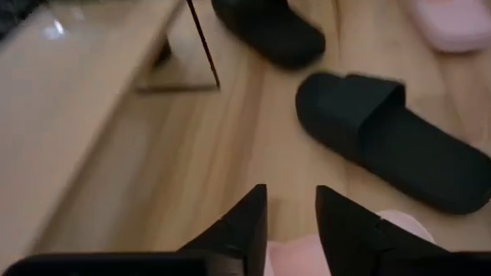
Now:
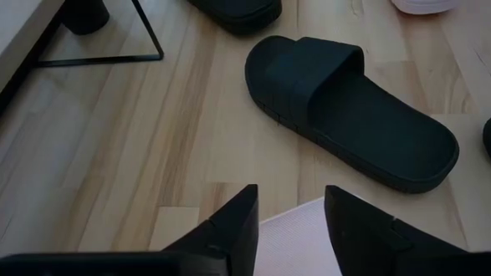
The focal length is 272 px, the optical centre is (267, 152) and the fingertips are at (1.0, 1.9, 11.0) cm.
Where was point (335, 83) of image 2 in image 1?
[380, 114]
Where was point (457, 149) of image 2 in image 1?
out of view
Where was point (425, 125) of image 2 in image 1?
[466, 152]
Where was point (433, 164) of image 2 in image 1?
[476, 189]
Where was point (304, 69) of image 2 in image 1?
[354, 102]
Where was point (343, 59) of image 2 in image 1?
[387, 95]
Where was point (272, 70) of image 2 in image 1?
[322, 104]
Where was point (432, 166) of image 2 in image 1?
[474, 190]
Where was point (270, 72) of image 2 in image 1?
[321, 106]
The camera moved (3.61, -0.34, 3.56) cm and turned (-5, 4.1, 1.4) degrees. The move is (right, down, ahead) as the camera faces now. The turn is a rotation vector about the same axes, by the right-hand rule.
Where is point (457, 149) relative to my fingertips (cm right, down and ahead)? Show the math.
In image 1: out of view, so can't triangulate
Depth ≈ 23.2 cm
Right of the camera ≈ 16.4 cm
Down from the camera ≈ -0.3 cm
From the fingertips = (right, down, depth) - fingertips = (16.4, -0.3, 23.2) - (1.0, 1.9, 11.0) = (15.4, -2.2, 12.2) cm
Between the fingers? no
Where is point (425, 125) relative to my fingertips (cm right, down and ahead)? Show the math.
In image 1: (466, 152)
Lens distortion: small, but the parallax is too slight for a reliable depth
Depth ≈ 24.8 cm
Right of the camera ≈ 14.5 cm
Down from the camera ≈ -2.6 cm
From the fingertips = (right, down, depth) - fingertips = (14.5, -2.6, 24.8) - (1.0, 1.9, 11.0) = (13.5, -4.5, 13.8) cm
Between the fingers? no
